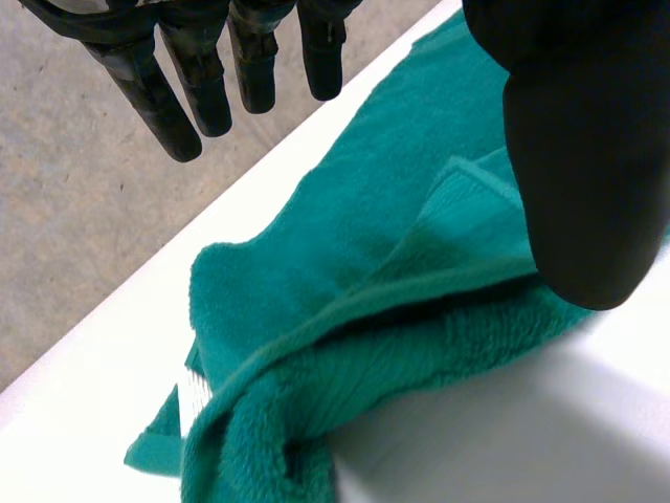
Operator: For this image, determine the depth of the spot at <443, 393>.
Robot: 18.2 cm
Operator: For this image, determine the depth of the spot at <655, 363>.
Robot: 15.1 cm
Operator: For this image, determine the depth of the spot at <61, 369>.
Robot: 49.3 cm
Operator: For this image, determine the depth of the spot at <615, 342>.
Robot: 16.3 cm
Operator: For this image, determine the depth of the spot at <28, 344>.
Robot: 57.0 cm
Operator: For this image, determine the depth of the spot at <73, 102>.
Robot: 52.6 cm
